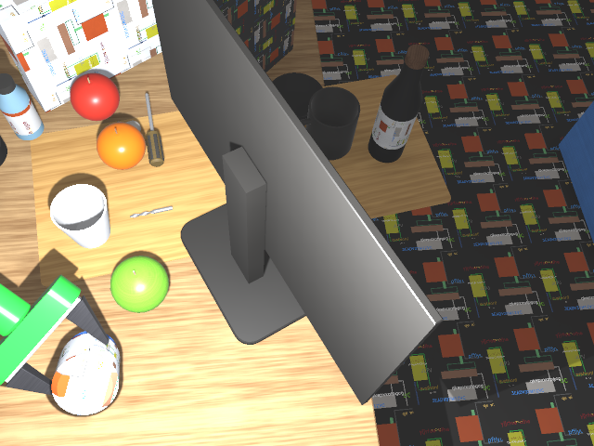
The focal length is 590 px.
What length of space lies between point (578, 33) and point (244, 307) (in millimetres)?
1979

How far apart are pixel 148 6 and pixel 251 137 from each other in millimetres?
489

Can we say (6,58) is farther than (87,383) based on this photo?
Yes

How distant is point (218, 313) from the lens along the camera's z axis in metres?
0.858

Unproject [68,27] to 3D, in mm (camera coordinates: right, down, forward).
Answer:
(-350, -299, 898)

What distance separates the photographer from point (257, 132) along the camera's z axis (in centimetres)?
58.8

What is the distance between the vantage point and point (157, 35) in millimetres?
1036

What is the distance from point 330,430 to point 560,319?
1.158 m

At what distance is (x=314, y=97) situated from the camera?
3.075 ft

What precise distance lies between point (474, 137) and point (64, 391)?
166.9cm

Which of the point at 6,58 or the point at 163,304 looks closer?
the point at 163,304

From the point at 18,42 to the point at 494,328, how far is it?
4.560 feet

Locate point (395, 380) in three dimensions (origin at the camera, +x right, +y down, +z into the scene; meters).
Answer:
(0.268, 0.427, 1.592)

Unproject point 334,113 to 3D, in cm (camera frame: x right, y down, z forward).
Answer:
(6.4, -18.6, 100.3)

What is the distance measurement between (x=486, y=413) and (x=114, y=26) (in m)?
1.306

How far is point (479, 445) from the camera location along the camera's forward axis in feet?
5.017

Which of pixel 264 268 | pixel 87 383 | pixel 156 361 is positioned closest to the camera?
pixel 87 383

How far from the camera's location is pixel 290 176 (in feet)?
1.833

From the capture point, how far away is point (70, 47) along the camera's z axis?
3.049ft

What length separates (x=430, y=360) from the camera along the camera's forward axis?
162.3cm

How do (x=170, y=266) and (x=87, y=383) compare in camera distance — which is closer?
(x=87, y=383)

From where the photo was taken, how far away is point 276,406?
804 millimetres

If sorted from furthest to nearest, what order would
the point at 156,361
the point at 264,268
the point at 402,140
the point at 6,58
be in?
the point at 6,58 → the point at 402,140 → the point at 264,268 → the point at 156,361
